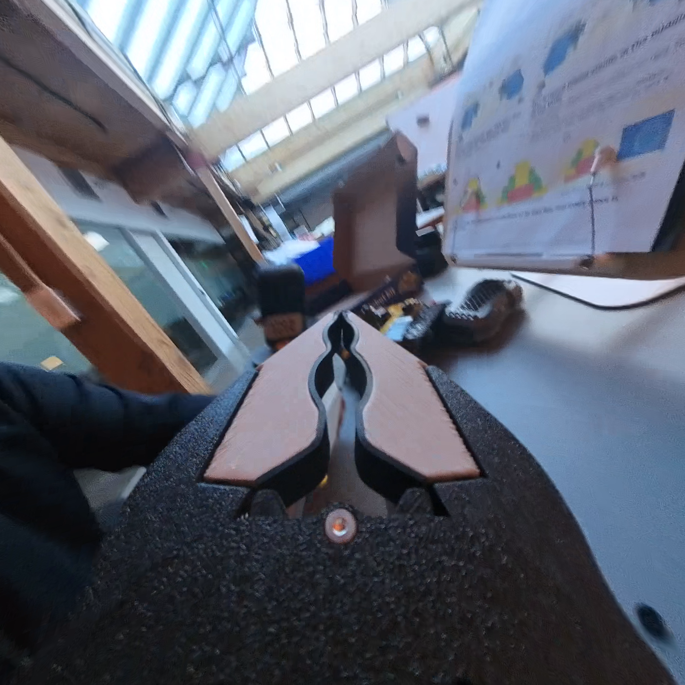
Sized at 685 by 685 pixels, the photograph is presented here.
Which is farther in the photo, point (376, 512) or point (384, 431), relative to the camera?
point (376, 512)

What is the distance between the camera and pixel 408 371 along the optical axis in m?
0.095

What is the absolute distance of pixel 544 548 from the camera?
0.172ft

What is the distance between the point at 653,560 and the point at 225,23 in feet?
25.418

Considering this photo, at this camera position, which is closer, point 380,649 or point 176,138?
point 380,649

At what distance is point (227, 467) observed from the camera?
0.065m

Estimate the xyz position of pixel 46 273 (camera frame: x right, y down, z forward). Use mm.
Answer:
(-879, -204, 853)

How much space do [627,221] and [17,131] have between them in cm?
507.1

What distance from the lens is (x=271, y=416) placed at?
7.8 cm

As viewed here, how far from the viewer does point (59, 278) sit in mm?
863

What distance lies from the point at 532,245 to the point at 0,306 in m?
3.403

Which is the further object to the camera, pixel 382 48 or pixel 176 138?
pixel 382 48

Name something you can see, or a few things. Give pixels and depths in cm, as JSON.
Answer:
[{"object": "instruction sheet", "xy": [563, 148], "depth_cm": 26.7}, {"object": "dark studded block", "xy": [482, 307], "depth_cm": 34.0}, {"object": "open cardboard box", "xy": [370, 222], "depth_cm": 74.4}]

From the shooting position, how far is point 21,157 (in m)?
2.948

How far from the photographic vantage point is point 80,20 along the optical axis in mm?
2583

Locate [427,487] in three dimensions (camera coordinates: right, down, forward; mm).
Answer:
(19, 32, 63)

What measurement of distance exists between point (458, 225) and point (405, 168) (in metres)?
0.221

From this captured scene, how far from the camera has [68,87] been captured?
2995 mm
